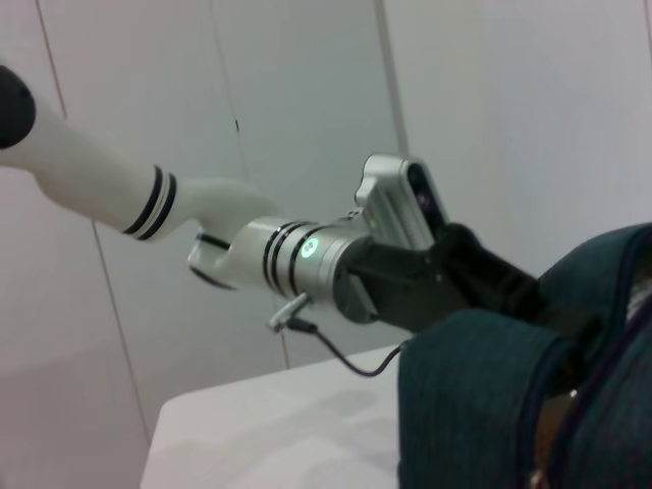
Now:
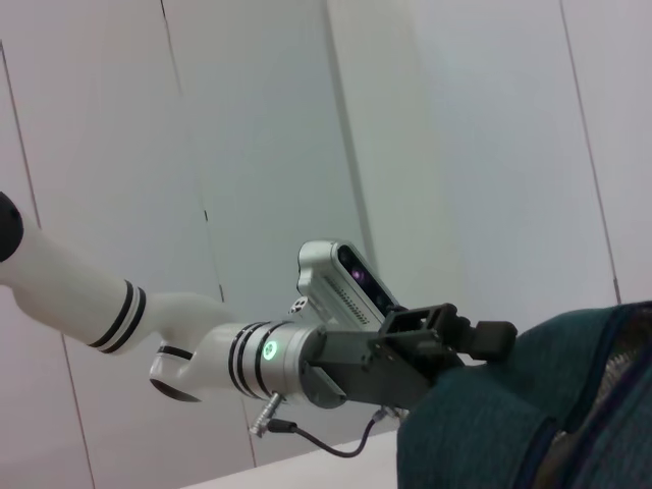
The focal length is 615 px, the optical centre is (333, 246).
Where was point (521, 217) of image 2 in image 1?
[570, 118]
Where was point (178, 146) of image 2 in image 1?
[207, 44]
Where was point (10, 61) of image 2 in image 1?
out of view
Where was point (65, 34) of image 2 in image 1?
out of view
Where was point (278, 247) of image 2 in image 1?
[310, 153]
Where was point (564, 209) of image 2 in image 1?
[620, 108]
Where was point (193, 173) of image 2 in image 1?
[222, 74]
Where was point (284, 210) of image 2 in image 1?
[317, 114]
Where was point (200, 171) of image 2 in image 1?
[229, 72]
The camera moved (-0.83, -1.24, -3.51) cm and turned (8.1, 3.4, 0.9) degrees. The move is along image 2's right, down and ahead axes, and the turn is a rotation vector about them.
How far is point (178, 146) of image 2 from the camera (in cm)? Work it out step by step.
Match in image 1: (207, 44)
Lens distortion: small
With the camera's turn undone = (207, 44) rotated by (-8.1, -3.4, -0.9) degrees = (171, 137)
Shift in y = 137 − 146 = -9 px, too small to triangulate
Estimated depth ≈ 152.4 cm
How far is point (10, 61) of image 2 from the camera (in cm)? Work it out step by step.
Match in image 1: out of view, so can't triangulate
Estimated depth ≈ 150.5 cm
